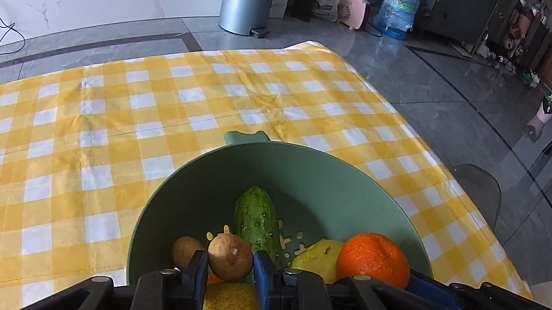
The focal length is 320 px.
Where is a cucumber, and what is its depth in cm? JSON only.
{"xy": [256, 218], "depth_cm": 22.3}
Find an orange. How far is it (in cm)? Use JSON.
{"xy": [372, 254], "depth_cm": 16.0}
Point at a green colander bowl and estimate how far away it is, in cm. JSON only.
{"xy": [317, 172], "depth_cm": 24.0}
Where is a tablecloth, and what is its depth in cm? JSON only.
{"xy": [64, 155], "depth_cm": 29.0}
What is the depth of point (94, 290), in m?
0.085
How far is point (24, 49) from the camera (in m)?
1.122
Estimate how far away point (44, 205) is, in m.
0.251
